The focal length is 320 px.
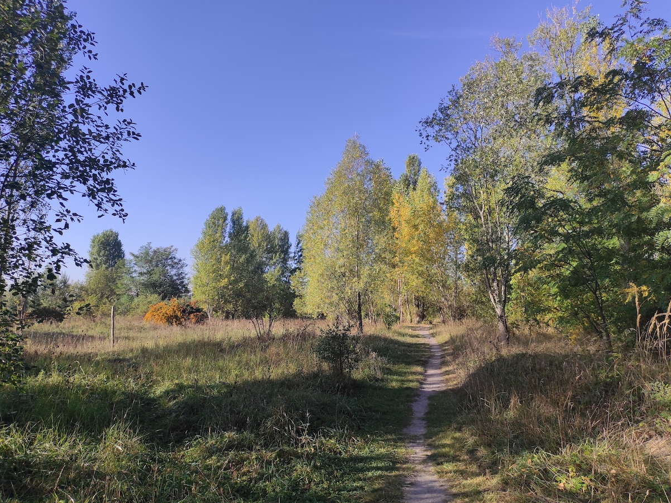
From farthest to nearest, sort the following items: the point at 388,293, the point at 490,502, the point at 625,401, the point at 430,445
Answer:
1. the point at 388,293
2. the point at 430,445
3. the point at 625,401
4. the point at 490,502

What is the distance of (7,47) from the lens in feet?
11.2

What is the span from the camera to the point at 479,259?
1207cm

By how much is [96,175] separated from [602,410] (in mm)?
7308

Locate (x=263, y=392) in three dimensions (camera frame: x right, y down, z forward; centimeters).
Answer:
(-141, 274, 630)

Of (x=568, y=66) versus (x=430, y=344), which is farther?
(x=430, y=344)

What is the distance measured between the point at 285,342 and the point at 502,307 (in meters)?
8.02

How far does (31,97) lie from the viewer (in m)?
3.61

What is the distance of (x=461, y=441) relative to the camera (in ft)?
17.8

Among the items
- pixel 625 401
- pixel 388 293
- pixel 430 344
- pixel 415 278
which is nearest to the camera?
pixel 625 401

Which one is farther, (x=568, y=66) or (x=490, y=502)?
(x=568, y=66)

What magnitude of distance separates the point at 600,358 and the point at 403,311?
27.2 meters

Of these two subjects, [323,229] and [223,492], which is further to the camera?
[323,229]

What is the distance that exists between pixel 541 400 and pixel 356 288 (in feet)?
36.8

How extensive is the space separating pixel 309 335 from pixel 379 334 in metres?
6.53

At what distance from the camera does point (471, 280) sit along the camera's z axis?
1577cm

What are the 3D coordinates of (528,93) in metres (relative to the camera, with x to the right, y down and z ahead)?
(6.64, -5.46, 11.17)

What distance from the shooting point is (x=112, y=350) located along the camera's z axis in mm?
8673

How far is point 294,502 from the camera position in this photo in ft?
12.6

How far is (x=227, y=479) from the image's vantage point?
399 centimetres

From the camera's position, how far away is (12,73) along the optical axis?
11.2ft

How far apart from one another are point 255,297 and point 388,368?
23.6 meters

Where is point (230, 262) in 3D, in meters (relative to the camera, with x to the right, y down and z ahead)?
(-10.99, 1.19, 33.74)
